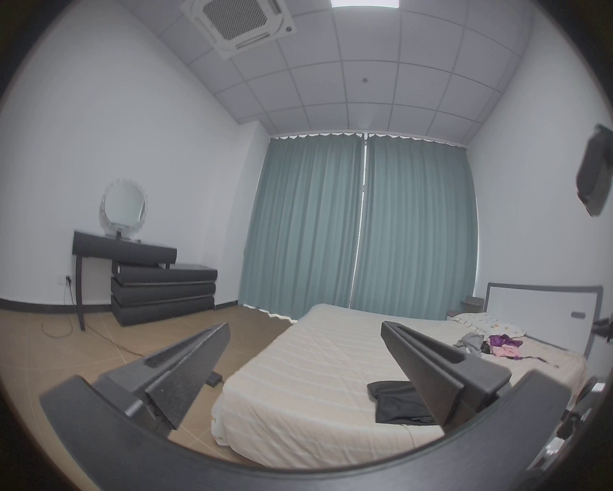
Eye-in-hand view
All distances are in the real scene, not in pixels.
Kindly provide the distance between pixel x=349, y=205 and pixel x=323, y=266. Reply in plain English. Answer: Measured in 3D, the distance from pixel x=349, y=205 to pixel x=323, y=266 is 0.86 meters.
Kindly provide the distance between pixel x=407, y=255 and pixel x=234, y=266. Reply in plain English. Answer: Measured in 3D, the distance from pixel x=407, y=255 to pixel x=234, y=266 is 2.34 meters.
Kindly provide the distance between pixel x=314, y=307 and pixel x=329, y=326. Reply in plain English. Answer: Measured in 3D, the distance from pixel x=314, y=307 to pixel x=329, y=326 is 0.53 meters.
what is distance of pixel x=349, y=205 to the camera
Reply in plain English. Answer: Pixel x=349, y=205 has a depth from the camera of 2.09 meters.
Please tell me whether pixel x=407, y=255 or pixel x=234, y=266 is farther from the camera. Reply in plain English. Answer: Out of pixel x=407, y=255 and pixel x=234, y=266, the one further from the camera is pixel x=234, y=266.
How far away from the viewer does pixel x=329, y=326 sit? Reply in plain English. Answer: Measured from the camera, pixel x=329, y=326 is 1.10 meters away.
